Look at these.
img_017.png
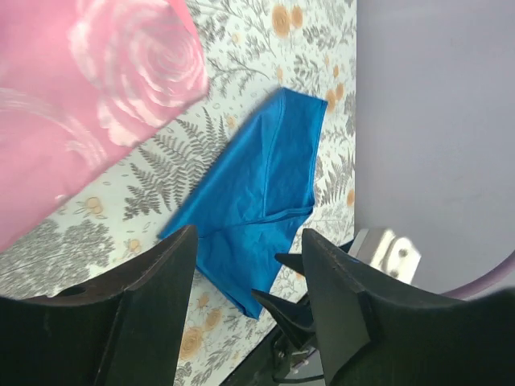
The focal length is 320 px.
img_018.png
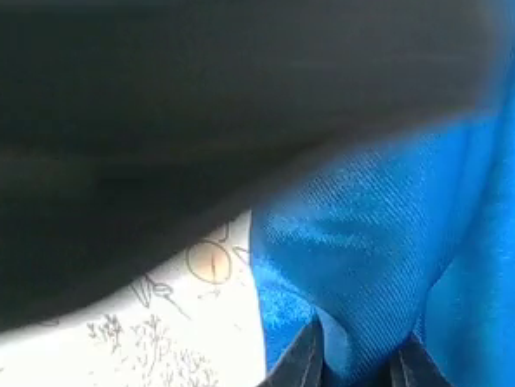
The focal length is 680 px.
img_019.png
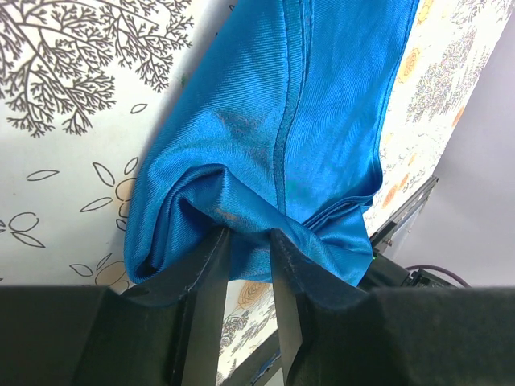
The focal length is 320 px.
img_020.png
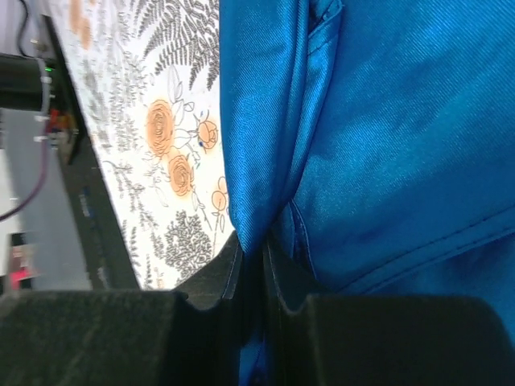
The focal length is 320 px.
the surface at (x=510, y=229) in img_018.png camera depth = 0.13 meters.
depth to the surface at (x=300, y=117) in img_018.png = 0.07 meters.
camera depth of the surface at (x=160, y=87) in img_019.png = 0.10 meters.
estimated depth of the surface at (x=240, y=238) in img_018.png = 0.17 meters.
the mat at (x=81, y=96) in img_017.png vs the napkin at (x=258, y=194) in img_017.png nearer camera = The mat.
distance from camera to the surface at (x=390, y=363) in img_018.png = 0.11 meters.
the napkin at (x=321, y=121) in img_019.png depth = 0.18 meters.
